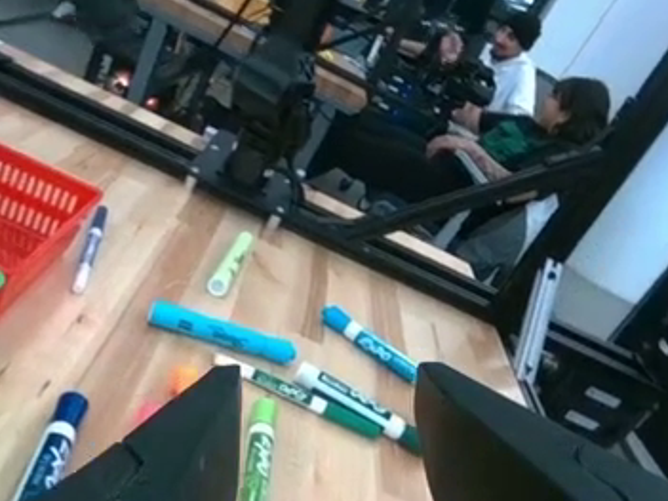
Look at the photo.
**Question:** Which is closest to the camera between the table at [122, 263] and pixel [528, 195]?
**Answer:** the table at [122, 263]

